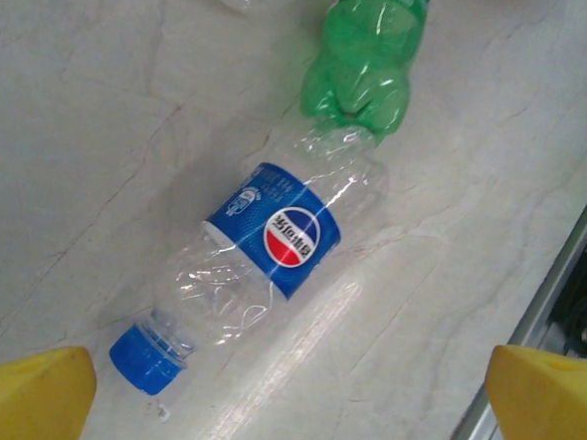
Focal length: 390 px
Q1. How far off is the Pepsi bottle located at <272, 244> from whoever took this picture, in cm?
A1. 16.9

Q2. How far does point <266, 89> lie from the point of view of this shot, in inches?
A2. 9.5

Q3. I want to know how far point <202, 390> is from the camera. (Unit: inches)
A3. 7.9

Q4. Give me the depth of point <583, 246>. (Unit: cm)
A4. 36.0

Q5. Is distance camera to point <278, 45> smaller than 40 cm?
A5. Yes.

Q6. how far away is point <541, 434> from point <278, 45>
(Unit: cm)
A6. 23.8

